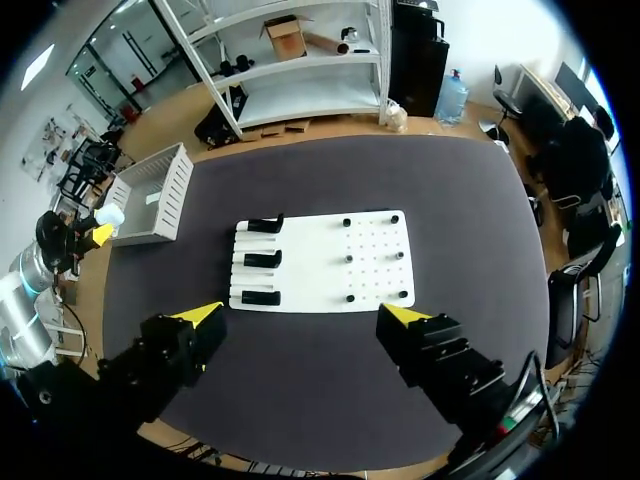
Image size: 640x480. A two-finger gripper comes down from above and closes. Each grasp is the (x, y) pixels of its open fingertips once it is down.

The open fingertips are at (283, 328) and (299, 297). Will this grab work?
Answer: No

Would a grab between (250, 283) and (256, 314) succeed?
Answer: Yes

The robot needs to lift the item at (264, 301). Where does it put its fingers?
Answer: [[264, 311], [265, 285]]

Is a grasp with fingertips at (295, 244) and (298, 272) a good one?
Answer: No

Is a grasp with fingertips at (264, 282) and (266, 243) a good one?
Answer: Yes

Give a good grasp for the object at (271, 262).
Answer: [[266, 275], [267, 250]]

